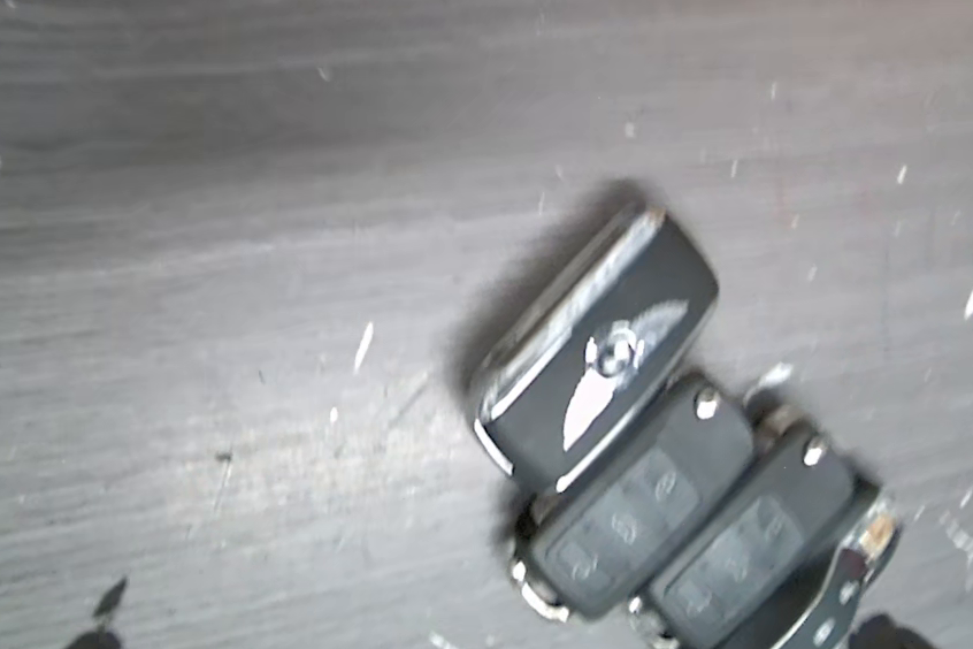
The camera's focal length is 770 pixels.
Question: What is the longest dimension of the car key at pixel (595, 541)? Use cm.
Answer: about 6.9 centimeters

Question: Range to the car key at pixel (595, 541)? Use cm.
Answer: about 18.3 centimeters

